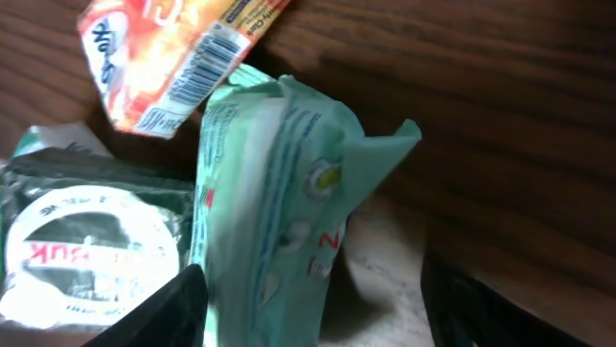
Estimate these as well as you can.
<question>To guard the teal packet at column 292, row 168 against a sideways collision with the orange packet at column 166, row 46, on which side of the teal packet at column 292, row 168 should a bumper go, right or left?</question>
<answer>Left</answer>
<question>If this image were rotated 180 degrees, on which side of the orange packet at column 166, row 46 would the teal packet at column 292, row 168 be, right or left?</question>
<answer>Left</answer>
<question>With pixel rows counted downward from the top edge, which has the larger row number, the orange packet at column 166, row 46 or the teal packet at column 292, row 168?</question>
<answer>The teal packet</answer>
